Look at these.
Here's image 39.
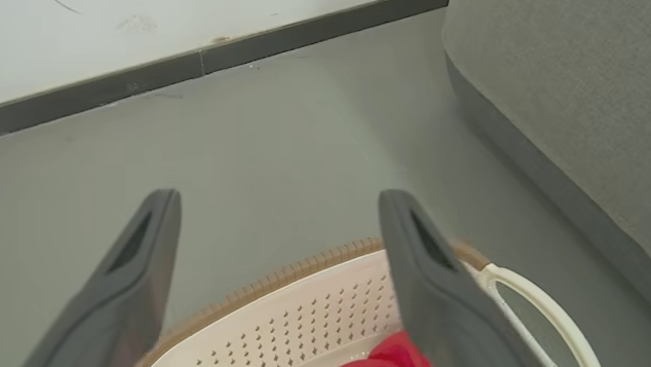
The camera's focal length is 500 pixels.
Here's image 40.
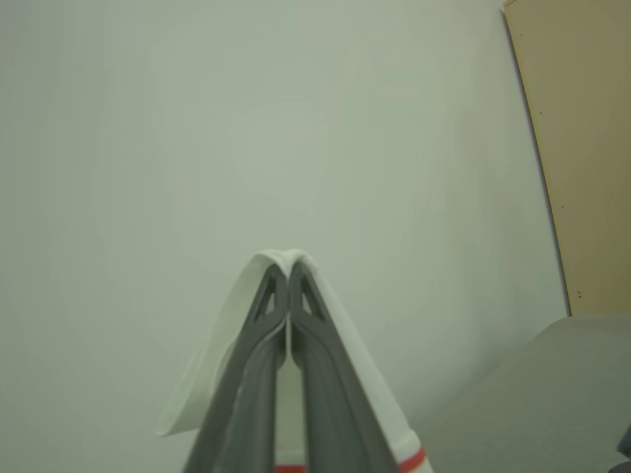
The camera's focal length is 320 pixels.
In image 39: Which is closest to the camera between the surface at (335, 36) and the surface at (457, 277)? The surface at (457, 277) sits closer.
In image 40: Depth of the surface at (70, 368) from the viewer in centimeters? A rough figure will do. 51 centimetres, roughly.
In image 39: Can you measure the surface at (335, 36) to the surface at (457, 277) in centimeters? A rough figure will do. Roughly 78 centimetres in a straight line.
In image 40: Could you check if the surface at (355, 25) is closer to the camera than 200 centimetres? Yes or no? Yes.
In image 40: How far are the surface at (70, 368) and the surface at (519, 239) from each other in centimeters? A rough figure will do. approx 128 centimetres
